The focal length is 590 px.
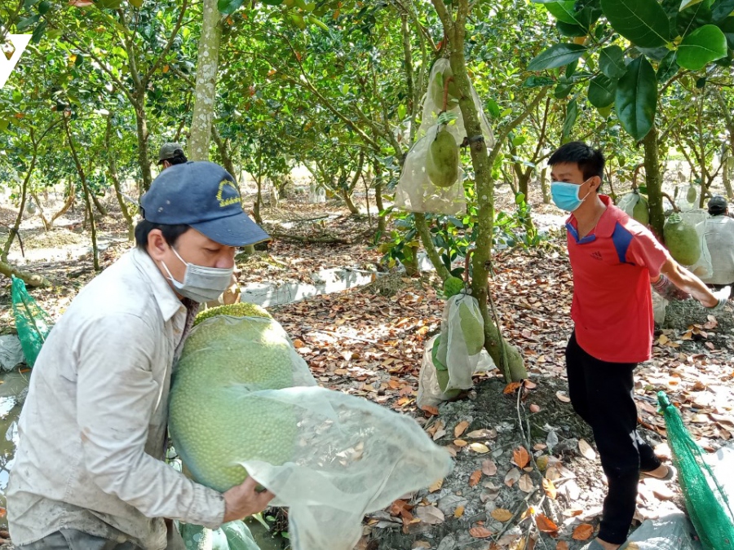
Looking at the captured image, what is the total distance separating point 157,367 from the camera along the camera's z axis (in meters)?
1.17

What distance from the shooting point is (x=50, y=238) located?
37.5 feet

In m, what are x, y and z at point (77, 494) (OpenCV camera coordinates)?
(-0.61, 0.46, 1.22)

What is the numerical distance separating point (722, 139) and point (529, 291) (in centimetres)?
307

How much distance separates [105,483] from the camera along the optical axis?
1.11m

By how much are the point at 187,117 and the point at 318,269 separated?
251 centimetres

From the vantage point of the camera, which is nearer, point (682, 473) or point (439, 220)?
point (682, 473)

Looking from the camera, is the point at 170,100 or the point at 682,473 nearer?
the point at 682,473

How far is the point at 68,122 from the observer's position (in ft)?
22.1

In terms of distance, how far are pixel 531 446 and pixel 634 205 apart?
4.38 ft

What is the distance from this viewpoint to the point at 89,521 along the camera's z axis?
1247 millimetres

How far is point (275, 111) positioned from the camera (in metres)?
6.07

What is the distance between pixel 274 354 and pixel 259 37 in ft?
14.1

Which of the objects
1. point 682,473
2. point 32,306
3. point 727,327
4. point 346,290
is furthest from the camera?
point 346,290

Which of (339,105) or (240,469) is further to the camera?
(339,105)

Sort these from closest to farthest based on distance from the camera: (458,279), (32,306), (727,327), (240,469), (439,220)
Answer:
(240,469)
(458,279)
(439,220)
(727,327)
(32,306)

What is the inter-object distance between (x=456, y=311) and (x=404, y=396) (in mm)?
1062

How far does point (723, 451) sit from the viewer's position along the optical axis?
2.82 metres

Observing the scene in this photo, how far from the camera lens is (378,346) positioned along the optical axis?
471cm

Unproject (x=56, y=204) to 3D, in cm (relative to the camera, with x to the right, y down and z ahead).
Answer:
(-1087, -246, 2012)

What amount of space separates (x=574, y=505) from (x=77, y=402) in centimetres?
211

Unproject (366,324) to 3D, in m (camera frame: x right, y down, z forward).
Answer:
(-0.01, 0.45, 5.35)

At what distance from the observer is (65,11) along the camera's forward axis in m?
4.02
